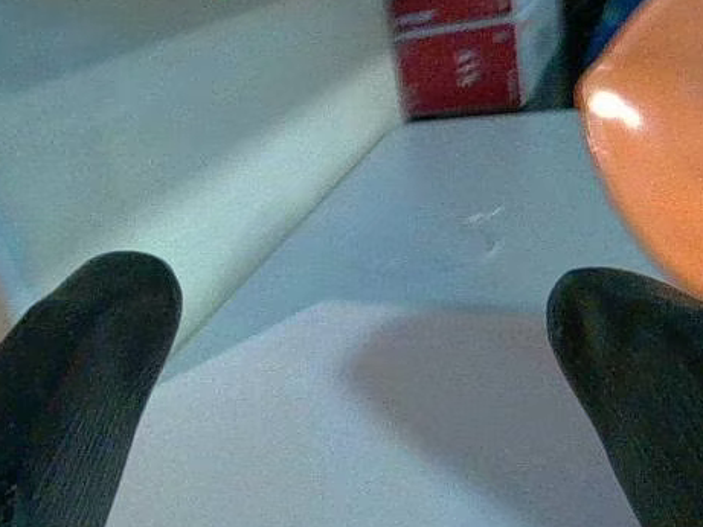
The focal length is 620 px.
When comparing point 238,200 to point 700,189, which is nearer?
point 700,189

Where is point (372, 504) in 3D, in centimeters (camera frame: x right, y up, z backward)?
(0.9, -10.9, -28.8)

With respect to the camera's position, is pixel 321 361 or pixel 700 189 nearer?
pixel 700 189

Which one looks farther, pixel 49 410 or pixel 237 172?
pixel 237 172

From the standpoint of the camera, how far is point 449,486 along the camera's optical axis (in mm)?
287

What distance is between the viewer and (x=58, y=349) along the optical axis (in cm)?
6.8

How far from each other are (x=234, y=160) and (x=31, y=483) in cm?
41.9

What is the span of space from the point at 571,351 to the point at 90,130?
0.31 meters

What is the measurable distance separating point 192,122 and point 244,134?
6.0 cm

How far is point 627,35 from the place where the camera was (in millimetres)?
260

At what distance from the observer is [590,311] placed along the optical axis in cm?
9.4

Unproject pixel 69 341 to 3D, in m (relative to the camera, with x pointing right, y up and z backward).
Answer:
(-0.032, -0.009, -0.070)

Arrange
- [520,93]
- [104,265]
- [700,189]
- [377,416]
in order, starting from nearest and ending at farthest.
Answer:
1. [104,265]
2. [700,189]
3. [377,416]
4. [520,93]

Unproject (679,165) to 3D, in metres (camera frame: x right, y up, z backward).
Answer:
(0.133, 0.040, -0.257)

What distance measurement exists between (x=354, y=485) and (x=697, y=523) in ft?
0.80

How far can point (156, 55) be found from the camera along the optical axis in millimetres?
385

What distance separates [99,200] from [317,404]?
6.74 inches

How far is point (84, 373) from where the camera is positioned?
70 mm

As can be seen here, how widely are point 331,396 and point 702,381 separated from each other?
0.985 feet

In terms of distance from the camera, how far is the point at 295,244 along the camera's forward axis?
0.55 m

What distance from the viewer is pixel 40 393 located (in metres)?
0.06

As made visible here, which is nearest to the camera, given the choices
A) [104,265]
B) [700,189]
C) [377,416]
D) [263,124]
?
[104,265]

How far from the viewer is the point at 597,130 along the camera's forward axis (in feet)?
0.83
